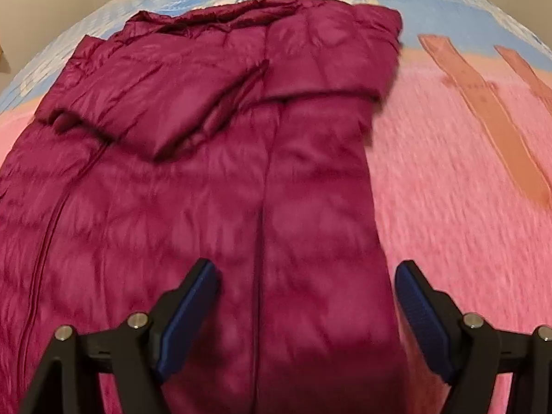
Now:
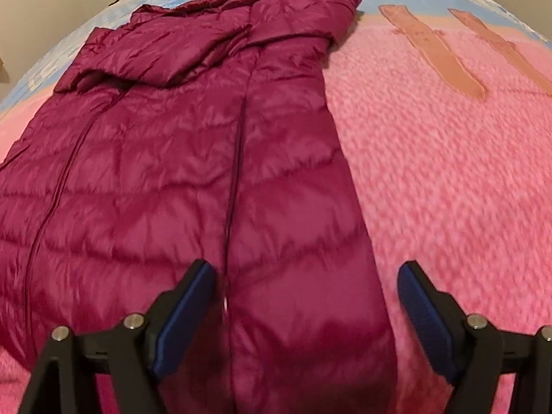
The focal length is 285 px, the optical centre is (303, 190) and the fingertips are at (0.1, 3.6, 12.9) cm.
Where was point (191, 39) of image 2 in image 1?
[187, 85]
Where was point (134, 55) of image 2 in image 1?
[116, 98]
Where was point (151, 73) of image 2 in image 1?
[134, 136]
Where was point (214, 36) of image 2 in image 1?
[218, 85]
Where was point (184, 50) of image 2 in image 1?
[177, 103]
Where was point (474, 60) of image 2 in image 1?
[537, 137]
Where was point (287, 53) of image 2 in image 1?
[321, 125]
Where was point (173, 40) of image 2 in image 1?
[164, 81]
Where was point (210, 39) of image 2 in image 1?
[213, 89]
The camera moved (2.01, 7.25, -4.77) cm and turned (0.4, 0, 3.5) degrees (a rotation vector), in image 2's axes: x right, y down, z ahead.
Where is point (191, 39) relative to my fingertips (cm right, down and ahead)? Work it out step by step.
Match in image 1: (187, 85)
Lens distortion: too large to triangulate
Estimated depth ~ 22.1 cm
Right of the camera ~ -10.3 cm
Down from the camera ~ -14.0 cm
Offset = (right, down, depth) - fingertips = (-10.3, -14.0, 22.1) - (0.1, 3.6, 12.9) = (-10.4, -17.6, 9.2) cm
If I closed now, would that point be between the fingertips? no
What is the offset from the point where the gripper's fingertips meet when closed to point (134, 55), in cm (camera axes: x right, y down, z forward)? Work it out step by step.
Match in image 1: (116, 98)
Lens distortion: too large to triangulate
Estimated depth ~ 21.7 cm
Right of the camera ~ -16.3 cm
Down from the camera ~ -13.1 cm
Offset = (right, down, depth) - fingertips = (-16.3, -13.1, 21.7) - (0.1, 3.6, 12.9) = (-16.4, -16.7, 8.8) cm
If I closed now, would that point be between the fingertips? no
